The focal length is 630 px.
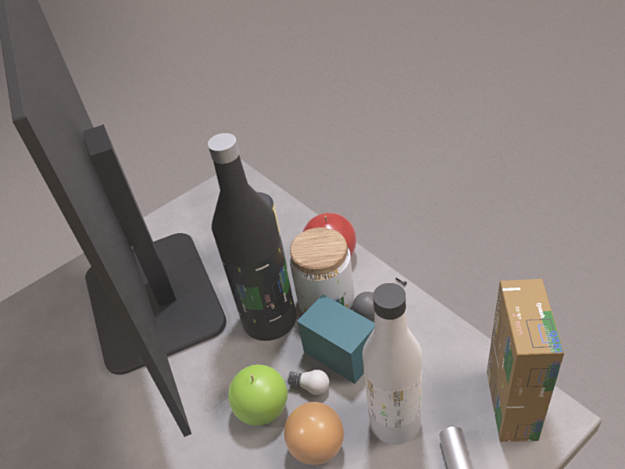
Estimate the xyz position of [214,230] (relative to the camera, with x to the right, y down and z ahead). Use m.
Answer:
(-0.113, -0.004, 0.719)

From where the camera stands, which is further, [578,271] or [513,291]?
[578,271]

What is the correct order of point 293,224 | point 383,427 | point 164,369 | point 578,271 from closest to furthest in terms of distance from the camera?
point 164,369 < point 383,427 < point 293,224 < point 578,271

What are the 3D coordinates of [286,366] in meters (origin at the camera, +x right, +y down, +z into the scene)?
(-0.034, 0.170, 0.804)

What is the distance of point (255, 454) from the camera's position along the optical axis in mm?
724

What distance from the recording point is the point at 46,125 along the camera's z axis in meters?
0.432

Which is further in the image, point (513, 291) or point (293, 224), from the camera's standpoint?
point (293, 224)

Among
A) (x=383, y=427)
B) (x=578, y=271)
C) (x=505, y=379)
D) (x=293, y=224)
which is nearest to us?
(x=505, y=379)

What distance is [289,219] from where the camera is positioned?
999 millimetres

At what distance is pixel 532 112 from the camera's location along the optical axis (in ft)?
7.990

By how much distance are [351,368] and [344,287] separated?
110 mm

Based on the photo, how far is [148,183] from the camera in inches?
94.62

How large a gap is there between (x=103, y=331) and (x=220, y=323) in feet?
0.543

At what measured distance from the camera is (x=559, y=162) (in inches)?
87.21

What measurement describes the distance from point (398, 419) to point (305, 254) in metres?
0.232

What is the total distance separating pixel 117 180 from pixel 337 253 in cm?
27.8

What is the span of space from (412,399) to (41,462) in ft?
1.477

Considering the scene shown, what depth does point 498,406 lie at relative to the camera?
2.274 ft

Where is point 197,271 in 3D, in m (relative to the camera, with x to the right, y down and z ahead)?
(-0.171, 0.055, 0.927)

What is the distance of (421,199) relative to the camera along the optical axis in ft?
7.091

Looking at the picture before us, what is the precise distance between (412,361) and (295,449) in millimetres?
168

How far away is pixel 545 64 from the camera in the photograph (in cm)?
266.4

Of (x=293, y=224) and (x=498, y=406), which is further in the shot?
(x=293, y=224)
